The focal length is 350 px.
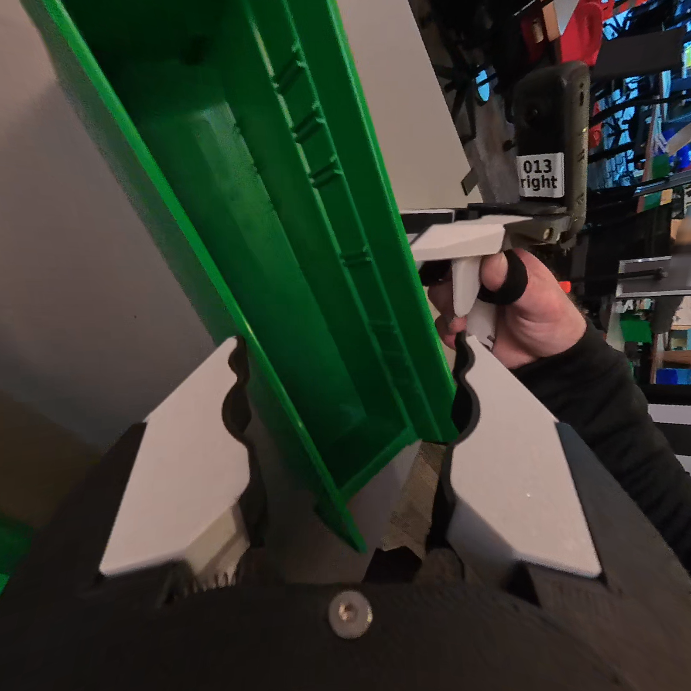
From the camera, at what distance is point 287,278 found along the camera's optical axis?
0.247 m

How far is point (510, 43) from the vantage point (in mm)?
1609

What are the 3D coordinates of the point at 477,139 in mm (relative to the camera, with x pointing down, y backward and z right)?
(-1367, -2459, 884)

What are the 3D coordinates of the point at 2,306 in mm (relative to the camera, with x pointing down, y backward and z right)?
(-17, -164, -156)

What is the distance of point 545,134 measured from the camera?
0.819 feet

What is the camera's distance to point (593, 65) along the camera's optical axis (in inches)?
63.49

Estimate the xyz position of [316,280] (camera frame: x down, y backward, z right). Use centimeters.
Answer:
(-4.3, -24.6, -2.0)

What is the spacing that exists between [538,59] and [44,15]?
6.695 feet

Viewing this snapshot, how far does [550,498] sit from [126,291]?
8.53 inches

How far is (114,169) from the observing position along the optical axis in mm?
190

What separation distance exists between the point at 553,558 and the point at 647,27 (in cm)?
679.7

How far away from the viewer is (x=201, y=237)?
0.725ft

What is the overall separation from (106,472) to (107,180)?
0.183 m

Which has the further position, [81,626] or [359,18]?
[359,18]

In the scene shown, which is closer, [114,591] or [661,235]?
[114,591]

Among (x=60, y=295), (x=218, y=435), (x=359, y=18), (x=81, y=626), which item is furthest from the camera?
(x=359, y=18)

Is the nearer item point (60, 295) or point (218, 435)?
point (218, 435)

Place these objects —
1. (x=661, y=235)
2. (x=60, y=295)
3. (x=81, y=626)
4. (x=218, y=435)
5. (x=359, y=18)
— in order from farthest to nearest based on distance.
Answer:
1. (x=661, y=235)
2. (x=359, y=18)
3. (x=60, y=295)
4. (x=218, y=435)
5. (x=81, y=626)

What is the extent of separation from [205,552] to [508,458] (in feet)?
0.210

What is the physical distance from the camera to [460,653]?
4.2cm

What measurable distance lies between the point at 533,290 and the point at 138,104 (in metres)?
0.261

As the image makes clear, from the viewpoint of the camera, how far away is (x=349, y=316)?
0.790 ft

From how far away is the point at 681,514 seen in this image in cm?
28.9
